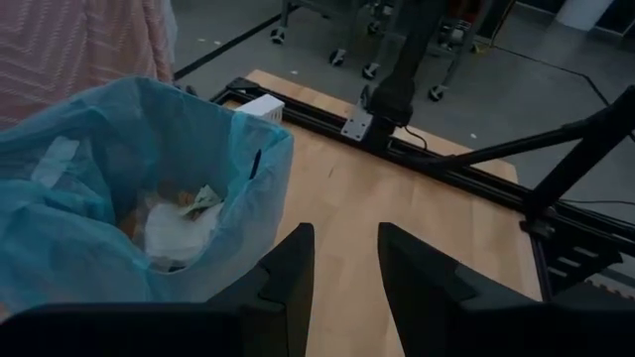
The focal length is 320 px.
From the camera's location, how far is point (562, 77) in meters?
3.607

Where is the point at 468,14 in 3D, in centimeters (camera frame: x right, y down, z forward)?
(144.5, -161.8, 308.0)

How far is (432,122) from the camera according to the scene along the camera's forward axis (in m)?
2.318

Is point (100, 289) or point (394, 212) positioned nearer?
point (100, 289)

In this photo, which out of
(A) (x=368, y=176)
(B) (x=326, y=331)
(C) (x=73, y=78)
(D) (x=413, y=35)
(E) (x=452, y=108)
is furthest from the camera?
(E) (x=452, y=108)

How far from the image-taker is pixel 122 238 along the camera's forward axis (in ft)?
0.694

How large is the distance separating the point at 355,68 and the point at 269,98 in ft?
7.680

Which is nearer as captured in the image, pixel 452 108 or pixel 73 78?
pixel 73 78

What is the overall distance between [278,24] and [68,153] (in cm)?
334.8

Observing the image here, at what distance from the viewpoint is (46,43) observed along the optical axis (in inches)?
37.12

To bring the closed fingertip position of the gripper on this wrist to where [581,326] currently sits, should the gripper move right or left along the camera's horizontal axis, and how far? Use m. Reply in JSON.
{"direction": "right", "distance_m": 0.019}

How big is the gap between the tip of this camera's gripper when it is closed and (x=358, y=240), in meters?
0.446

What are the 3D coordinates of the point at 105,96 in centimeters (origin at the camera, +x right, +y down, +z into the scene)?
(-20.9, -8.3, 31.1)

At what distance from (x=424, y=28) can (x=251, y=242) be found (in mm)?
499

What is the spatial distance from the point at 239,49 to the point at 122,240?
2815 millimetres

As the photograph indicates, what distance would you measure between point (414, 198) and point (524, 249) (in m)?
0.229

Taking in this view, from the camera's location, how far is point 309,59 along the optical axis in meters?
2.825

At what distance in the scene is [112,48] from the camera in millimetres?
1153

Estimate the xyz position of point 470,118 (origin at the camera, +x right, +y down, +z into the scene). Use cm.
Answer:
(117.4, -48.8, 248.1)

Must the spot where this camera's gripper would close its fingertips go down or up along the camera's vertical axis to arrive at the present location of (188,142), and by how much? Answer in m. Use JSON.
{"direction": "up", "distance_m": 0.064}

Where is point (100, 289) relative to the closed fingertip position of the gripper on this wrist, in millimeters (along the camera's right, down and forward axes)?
(-159, 54, 106)

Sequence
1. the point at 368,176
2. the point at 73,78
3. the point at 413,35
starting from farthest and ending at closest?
the point at 73,78 > the point at 368,176 > the point at 413,35

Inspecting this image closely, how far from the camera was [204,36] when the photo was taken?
275.3cm

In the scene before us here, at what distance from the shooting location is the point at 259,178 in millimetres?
270

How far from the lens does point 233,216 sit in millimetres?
244

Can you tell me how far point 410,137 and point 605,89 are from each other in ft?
13.052

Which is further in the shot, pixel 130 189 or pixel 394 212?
pixel 394 212
